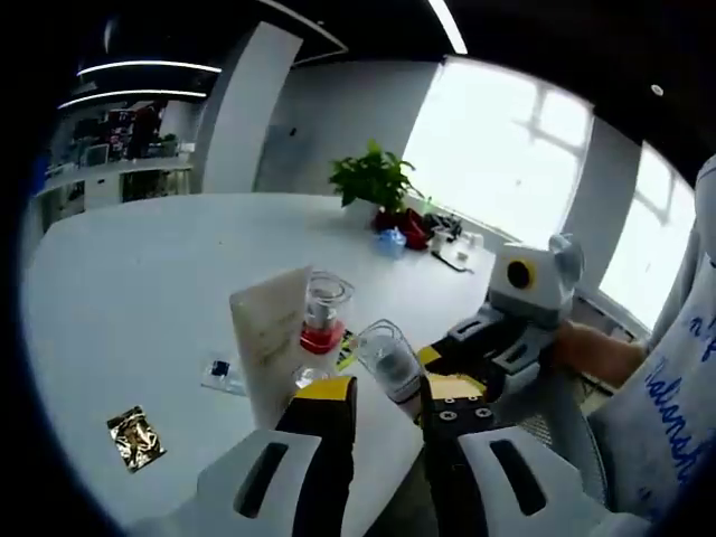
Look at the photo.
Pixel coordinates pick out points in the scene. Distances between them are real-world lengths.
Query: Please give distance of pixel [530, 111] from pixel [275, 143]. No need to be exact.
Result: 313 cm
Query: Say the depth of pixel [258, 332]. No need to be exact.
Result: 11 cm
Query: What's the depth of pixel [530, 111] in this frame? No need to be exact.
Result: 155 cm
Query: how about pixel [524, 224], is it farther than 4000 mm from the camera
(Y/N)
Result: N
